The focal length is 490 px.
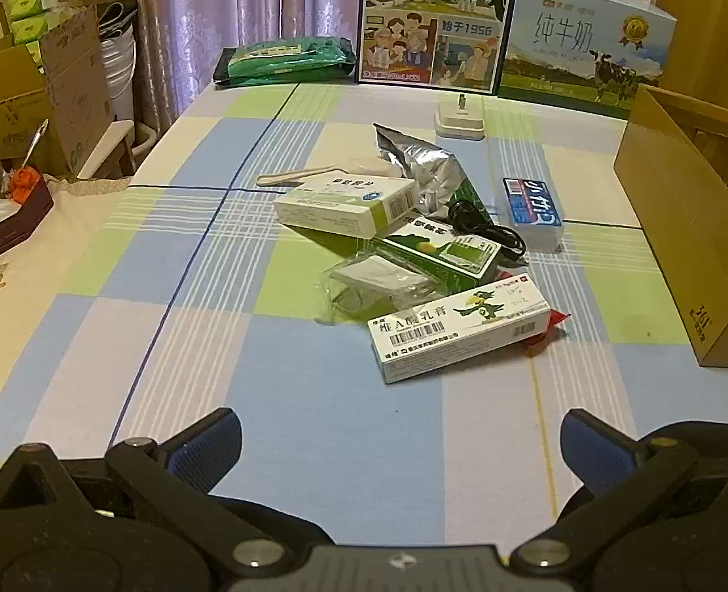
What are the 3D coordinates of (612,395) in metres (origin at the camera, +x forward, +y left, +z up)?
(0.331, -0.187, -0.076)

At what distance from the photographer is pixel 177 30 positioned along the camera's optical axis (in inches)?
57.76

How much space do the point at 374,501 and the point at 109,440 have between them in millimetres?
183

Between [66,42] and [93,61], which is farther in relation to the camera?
[93,61]

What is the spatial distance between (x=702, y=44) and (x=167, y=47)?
1618 mm

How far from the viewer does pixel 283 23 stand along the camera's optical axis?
57.50 inches

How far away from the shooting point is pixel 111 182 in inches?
39.27

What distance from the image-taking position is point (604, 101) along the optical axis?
68.8cm

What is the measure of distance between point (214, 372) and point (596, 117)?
0.696 meters

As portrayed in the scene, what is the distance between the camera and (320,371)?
34.4cm

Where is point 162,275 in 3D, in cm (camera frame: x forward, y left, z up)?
(41.0, 17.9, 1.8)

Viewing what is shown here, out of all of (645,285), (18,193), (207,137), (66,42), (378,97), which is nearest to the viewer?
(645,285)

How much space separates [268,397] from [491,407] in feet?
0.506

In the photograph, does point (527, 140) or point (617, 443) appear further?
point (527, 140)

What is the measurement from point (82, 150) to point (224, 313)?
108.5cm

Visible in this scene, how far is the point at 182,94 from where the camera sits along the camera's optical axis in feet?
5.370

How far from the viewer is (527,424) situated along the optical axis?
316 mm

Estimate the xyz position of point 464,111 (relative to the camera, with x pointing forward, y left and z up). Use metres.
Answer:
(0.598, -0.128, 0.242)

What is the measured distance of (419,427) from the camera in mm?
315

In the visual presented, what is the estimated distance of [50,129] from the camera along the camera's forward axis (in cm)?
97.4

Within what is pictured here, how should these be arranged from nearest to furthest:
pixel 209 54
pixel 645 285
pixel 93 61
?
pixel 645 285, pixel 93 61, pixel 209 54

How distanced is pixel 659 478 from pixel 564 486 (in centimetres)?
24.0

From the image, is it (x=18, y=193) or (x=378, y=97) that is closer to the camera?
(x=378, y=97)
